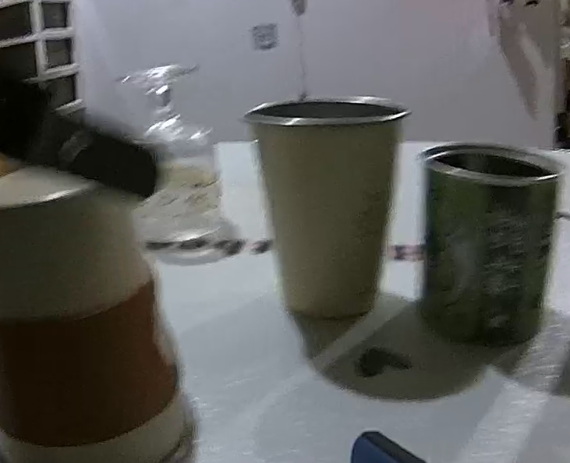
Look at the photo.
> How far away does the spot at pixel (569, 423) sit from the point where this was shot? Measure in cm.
Roughly 20.5cm.
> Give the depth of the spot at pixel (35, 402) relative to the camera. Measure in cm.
Roughly 16.3cm.
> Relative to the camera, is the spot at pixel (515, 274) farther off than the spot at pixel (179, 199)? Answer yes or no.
No.
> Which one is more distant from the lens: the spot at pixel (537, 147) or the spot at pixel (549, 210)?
The spot at pixel (537, 147).
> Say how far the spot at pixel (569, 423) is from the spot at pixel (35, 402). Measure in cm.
Roughly 20.0cm.
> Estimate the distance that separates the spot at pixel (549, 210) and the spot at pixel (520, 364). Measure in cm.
Roughly 7.0cm.
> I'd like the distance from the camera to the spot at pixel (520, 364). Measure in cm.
Roughly 24.7cm.
